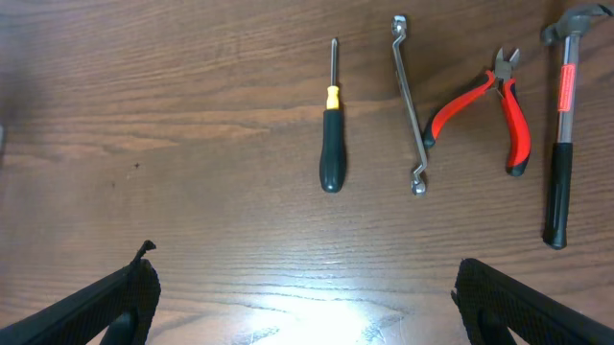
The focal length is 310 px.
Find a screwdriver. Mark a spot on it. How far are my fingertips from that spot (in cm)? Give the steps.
Where the fingertips would meet: pixel (303, 285), depth ≈ 9.5 cm
Screwdriver: pixel (330, 144), depth ≈ 28.3 cm
Forward = object depth − fingertip depth = 28.3 − 9.5 = 18.8 cm
Right of the fingertips ≈ 2.4 cm
Down from the fingertips ≈ -5.9 cm
Distance = √(forward² + right² + down²) = √(18.8² + 2.4² + (-5.9)²) = 19.8 cm
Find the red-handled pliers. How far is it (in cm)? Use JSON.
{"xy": [518, 127], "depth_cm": 24.9}
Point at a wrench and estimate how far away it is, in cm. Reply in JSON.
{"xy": [408, 105], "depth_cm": 27.9}
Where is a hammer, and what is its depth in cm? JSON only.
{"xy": [559, 134], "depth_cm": 23.5}
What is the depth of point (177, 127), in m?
0.341
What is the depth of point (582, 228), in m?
0.242
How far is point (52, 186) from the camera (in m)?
0.377
